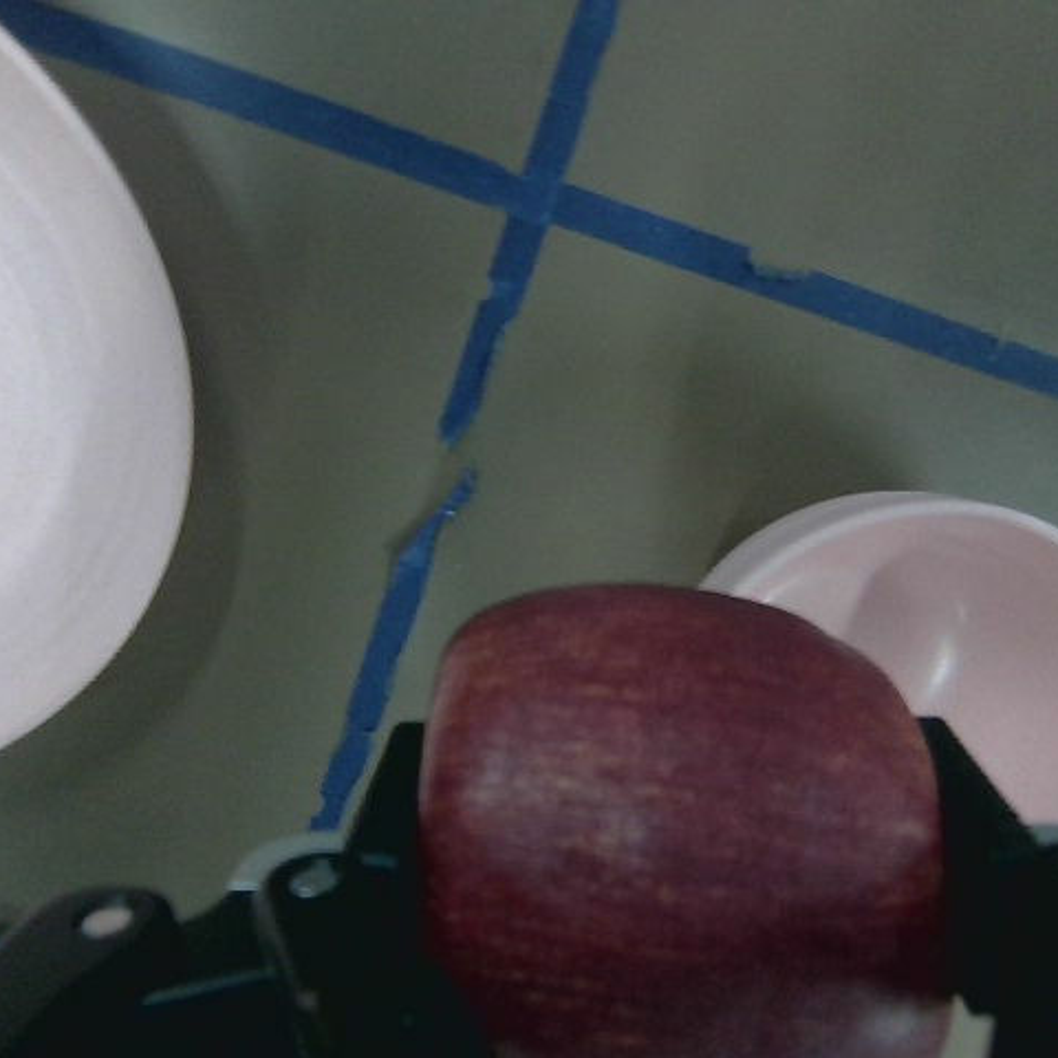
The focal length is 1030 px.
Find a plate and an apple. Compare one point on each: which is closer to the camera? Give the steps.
Plate: at (29, 362), depth ≈ 23.9 cm
Apple: at (679, 832), depth ≈ 12.0 cm
Depths: 12.0 < 23.9
Closer to the camera: apple
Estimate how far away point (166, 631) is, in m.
0.269
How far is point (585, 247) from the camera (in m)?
0.249
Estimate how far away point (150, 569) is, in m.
0.237
